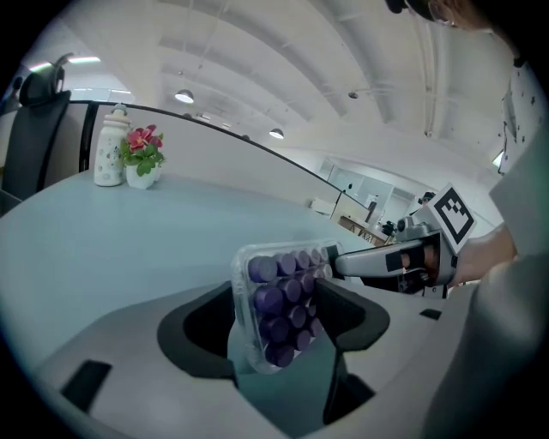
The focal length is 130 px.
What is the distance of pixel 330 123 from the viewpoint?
364.2 centimetres

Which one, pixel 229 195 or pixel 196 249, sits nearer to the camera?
pixel 196 249

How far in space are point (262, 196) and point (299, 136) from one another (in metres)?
5.11

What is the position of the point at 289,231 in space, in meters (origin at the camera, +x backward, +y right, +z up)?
(-0.377, 0.041, -0.041)

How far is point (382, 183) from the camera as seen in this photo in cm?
391.2

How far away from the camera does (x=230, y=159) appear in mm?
550

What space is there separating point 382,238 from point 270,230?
4.806ft

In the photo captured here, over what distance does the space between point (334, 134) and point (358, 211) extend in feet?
10.57

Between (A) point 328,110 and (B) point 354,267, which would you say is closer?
(B) point 354,267

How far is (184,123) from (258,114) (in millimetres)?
5824

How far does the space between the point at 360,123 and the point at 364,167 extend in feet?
5.20

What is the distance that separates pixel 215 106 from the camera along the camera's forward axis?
13.937ft

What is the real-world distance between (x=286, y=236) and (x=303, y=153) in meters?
5.14

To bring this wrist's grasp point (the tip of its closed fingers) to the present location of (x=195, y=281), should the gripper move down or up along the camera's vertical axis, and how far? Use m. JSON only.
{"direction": "down", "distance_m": 0.021}

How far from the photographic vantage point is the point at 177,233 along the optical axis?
7.21 inches

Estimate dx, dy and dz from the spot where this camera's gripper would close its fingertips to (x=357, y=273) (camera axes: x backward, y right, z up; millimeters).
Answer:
(-7, 78, -6)

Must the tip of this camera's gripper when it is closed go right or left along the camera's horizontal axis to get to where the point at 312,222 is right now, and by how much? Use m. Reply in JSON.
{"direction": "right", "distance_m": 0.165}

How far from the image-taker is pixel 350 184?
463.3 centimetres

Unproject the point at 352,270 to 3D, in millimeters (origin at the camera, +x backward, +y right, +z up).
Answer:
(-120, 82, -56)

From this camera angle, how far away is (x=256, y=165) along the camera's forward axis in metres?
0.64

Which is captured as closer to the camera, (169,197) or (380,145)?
(169,197)

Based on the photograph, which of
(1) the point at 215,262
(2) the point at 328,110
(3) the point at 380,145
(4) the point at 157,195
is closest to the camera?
(1) the point at 215,262

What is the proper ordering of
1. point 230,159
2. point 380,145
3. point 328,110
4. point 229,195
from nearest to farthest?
point 229,195 → point 230,159 → point 380,145 → point 328,110

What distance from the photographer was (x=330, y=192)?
113.8 cm

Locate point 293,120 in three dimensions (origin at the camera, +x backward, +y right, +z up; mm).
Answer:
(-4396, 727, 3860)

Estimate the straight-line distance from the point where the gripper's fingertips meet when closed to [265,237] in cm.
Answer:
18.5

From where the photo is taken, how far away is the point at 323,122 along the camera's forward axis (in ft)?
12.55
